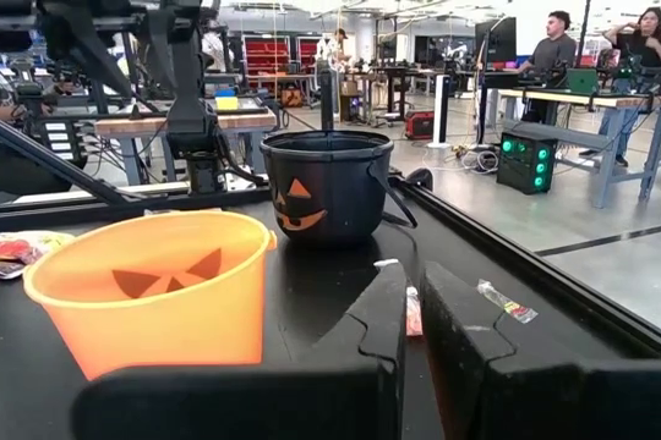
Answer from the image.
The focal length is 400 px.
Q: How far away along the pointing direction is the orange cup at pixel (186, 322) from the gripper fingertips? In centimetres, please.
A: 9 centimetres
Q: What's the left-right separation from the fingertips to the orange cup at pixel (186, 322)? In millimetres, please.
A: left: 116 millimetres
